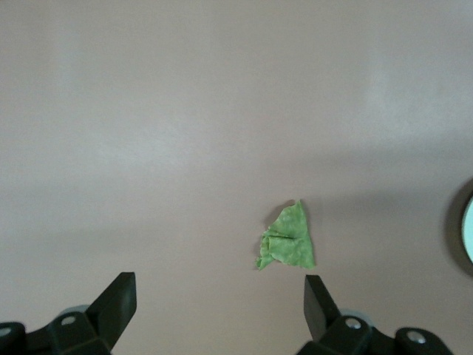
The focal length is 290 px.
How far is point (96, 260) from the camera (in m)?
0.487
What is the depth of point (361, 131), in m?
0.443
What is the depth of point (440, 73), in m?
0.428
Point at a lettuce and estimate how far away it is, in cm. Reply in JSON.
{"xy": [287, 237], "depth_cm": 45.6}
